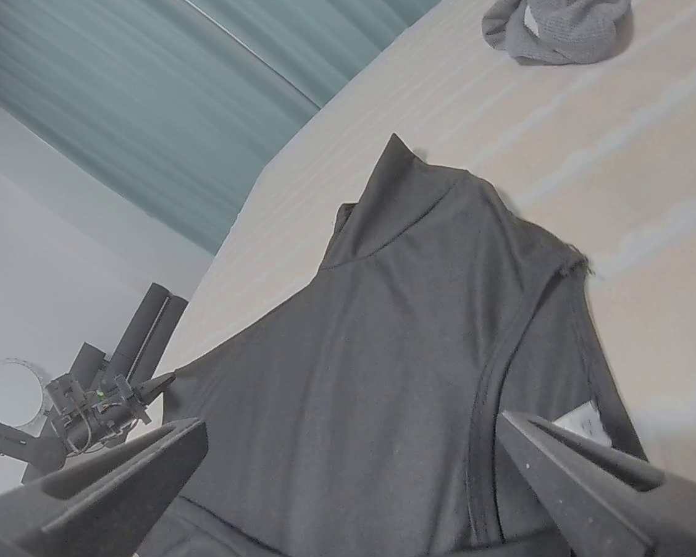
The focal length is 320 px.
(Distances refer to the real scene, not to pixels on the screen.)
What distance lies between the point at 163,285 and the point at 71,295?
2.241ft

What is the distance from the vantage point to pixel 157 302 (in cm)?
213.9

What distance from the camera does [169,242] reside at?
2.339m

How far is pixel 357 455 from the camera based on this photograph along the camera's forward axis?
0.606ft

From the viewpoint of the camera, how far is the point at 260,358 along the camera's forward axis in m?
0.354

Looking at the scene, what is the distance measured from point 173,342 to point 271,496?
798 mm

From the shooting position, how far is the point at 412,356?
19.4cm

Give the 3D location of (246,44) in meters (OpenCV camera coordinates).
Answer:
(-0.487, -1.121, 1.272)

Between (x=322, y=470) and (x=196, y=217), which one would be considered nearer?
(x=322, y=470)

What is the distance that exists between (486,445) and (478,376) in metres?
0.034

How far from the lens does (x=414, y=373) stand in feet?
0.612

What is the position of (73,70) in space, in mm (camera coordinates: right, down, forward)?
(-1666, -1239, 1315)

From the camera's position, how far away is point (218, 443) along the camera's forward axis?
1.068 ft

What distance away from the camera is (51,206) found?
5.665 feet

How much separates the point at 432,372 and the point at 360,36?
1519mm

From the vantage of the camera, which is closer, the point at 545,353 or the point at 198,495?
the point at 545,353

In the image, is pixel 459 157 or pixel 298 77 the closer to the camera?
pixel 459 157

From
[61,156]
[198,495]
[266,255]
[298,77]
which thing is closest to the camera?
[198,495]

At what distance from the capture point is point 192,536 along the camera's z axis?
9.90 inches

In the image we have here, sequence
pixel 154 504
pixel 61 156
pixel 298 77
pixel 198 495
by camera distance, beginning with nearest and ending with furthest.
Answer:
pixel 154 504 < pixel 198 495 < pixel 298 77 < pixel 61 156

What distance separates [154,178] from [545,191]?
2.441 m

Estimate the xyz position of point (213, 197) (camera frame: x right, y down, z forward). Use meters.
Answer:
(-0.942, -0.559, 2.104)

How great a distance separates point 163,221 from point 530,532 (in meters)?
2.786
